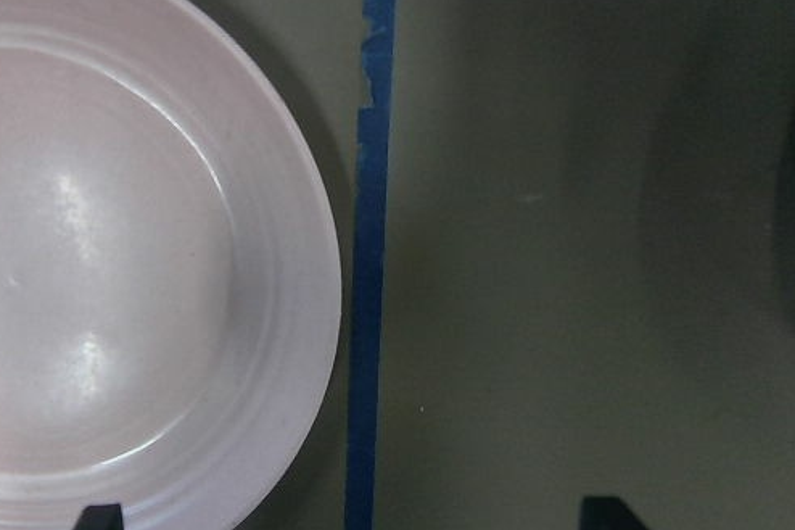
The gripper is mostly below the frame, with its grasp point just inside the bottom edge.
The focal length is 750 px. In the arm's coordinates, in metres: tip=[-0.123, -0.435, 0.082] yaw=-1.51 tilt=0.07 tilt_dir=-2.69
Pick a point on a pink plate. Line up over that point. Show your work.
Pink plate: pixel (53, 248)
Going straight down, the gripper lands at: (326, 403)
Error right in the picture: about -0.084 m
Error up in the picture: about 0.046 m
Picture right, in the arm's axes = (cos(yaw), sin(yaw)) = (cos(-1.51), sin(-1.51)) = (0.061, -0.998)
Picture up, in the arm's axes = (-sin(yaw), cos(yaw)) = (0.998, 0.061)
Move = error right * picture right + error up * picture up = -0.084 * (0.061, -0.998) + 0.046 * (0.998, 0.061) = (0.041, 0.087) m
Target = tip + move = (-0.123, -0.435) + (0.041, 0.087) = (-0.082, -0.348) m
Length of the move = sqrt(0.041^2 + 0.087^2) = 0.096 m
Already lined up (within 0.02 m)? 0.096 >= 0.02, so no
